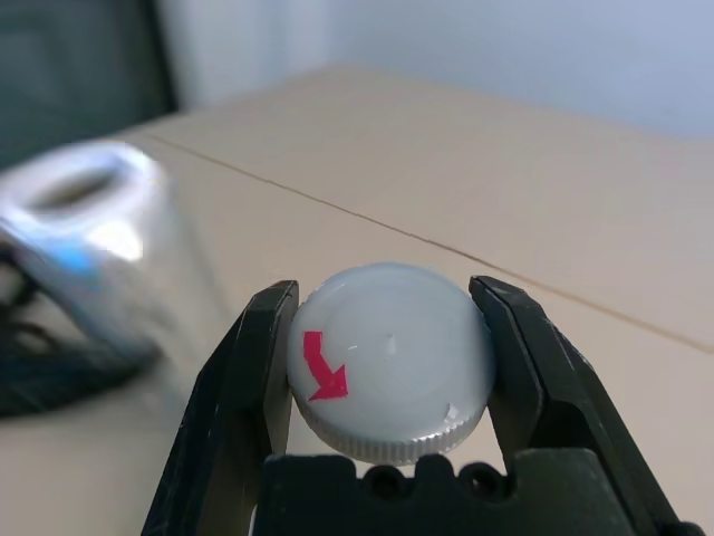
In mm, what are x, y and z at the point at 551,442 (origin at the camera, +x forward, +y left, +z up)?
(83, -38, -33)

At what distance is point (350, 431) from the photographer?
0.300 feet

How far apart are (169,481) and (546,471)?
0.055 m

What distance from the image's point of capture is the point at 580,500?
5.7 cm

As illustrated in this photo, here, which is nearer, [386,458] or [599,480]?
[599,480]

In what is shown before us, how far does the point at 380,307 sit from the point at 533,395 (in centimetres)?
3.9

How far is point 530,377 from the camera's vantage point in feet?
0.276

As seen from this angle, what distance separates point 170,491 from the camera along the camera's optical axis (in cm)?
6.4

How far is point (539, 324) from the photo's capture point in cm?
9.5

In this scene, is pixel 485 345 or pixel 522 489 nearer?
pixel 522 489

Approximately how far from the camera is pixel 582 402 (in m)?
0.076

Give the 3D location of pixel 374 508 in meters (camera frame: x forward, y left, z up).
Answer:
(0.057, -0.003, -0.032)

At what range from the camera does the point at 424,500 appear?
58mm

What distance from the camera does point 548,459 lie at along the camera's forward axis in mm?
62

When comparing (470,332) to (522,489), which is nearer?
(522,489)

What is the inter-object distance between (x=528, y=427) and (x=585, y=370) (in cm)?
1.5
